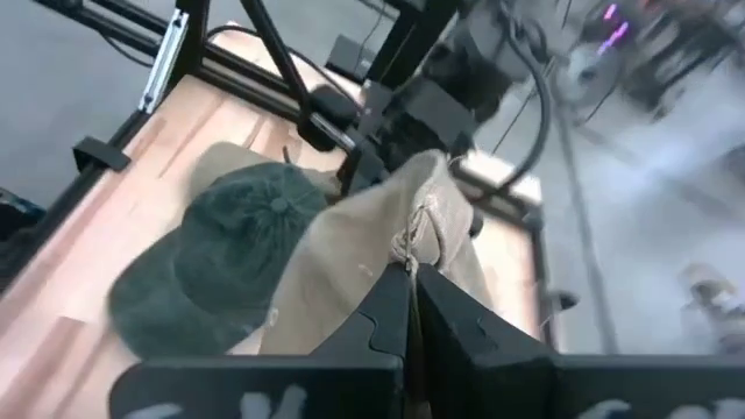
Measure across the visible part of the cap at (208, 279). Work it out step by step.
True span ~ 25.2 cm
Edges: (137, 354), (307, 179)
Span in pixels = sqrt((307 - 137)**2 + (354 - 179)**2) = 244 px
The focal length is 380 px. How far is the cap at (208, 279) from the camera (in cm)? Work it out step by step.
Distance from the camera = focal length * true span / span in pixels = 380 * 25.2 / 244 = 39.2 cm
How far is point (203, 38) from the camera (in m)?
0.577
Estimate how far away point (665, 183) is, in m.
3.421
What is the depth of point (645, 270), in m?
2.548
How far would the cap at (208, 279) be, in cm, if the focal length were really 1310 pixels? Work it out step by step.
Distance from the camera = focal length * true span / span in pixels = 1310 * 25.2 / 244 = 135.3 cm
